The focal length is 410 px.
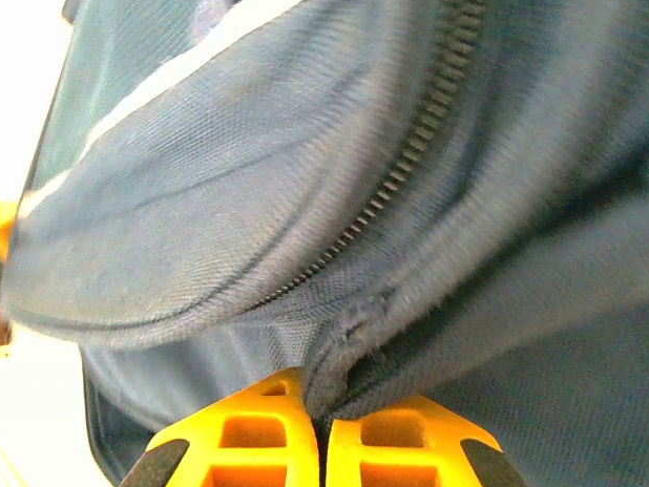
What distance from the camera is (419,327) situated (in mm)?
73

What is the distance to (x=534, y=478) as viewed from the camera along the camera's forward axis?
0.340 feet

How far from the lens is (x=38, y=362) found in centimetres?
45.9

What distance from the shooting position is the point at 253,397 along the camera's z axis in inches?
3.05

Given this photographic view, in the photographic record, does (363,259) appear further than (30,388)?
No

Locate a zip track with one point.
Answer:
[410, 171]

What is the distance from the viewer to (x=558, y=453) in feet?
0.332

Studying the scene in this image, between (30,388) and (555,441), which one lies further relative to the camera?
(30,388)

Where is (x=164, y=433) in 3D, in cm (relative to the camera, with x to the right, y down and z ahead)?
(-2.6, 3.0, 6.6)

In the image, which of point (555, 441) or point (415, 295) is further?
point (555, 441)

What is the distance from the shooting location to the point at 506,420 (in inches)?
4.08

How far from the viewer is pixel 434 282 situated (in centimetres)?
6.8

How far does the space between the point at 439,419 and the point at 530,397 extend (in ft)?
0.151

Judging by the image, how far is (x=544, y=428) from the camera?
0.332 ft

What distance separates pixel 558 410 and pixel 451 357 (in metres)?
0.048

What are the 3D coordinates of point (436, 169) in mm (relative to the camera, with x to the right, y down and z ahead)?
(19, -12, 70)

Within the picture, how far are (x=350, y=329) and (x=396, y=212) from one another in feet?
0.071
